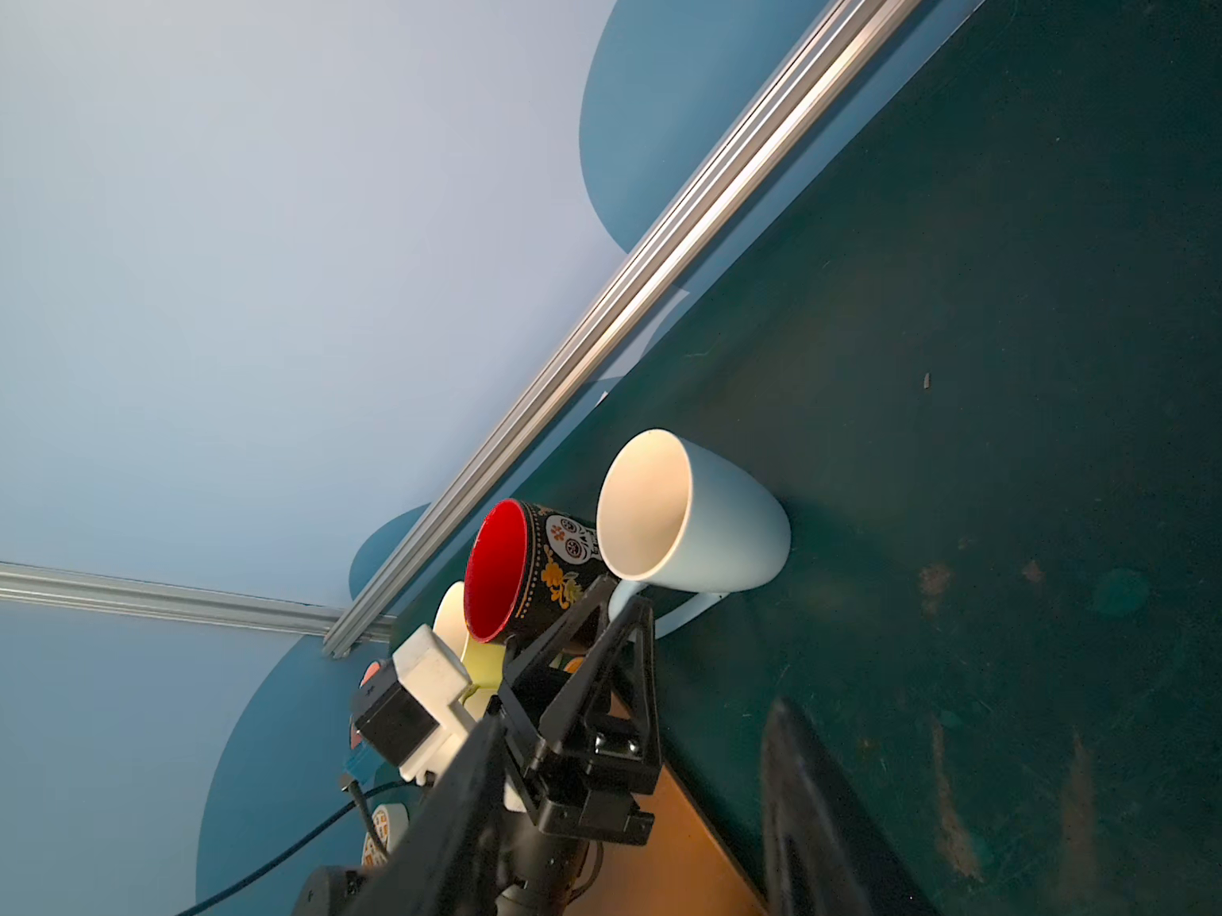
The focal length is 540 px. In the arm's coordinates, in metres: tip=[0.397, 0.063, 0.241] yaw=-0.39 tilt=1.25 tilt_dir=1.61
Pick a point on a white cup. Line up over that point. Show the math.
White cup: at (694, 530)
Where the gripper would land: (1054, 769)
Gap right in the picture: about -0.098 m
Gap up in the picture: about 0.108 m
Picture right, in the arm's axes = (cos(yaw), sin(yaw)) = (cos(-0.39), sin(-0.39)) = (0.925, -0.380)
Picture up, in the arm's axes = (-sin(yaw), cos(yaw)) = (0.380, 0.925)
Move = gap right * picture right + gap up * picture up = -0.098 * (0.925, -0.380) + 0.108 * (0.380, 0.925) = (-0.050, 0.137) m
Target = tip + move = (0.397, 0.063) + (-0.050, 0.137) = (0.347, 0.200) m
Length of the move = sqrt((-0.050)^2 + 0.137^2) = 0.146 m
Lined up already (within 0.02 m)? 0.146 >= 0.02, so no
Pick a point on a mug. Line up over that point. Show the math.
Mug: at (535, 557)
Where the gripper would land: (1054, 769)
Gap right in the picture: about -0.234 m
Gap up in the picture: about 0.131 m
Picture right, in the arm's axes = (cos(yaw), sin(yaw)) = (cos(-0.39), sin(-0.39)) = (0.925, -0.380)
Picture up, in the arm's axes = (-sin(yaw), cos(yaw)) = (0.380, 0.925)
Move = gap right * picture right + gap up * picture up = -0.234 * (0.925, -0.380) + 0.131 * (0.380, 0.925) = (-0.167, 0.210) m
Target = tip + move = (0.397, 0.063) + (-0.167, 0.210) = (0.230, 0.273) m
Length of the move = sqrt((-0.167)^2 + 0.210^2) = 0.268 m
Lined up already (within 0.02 m)? 0.268 >= 0.02, so no
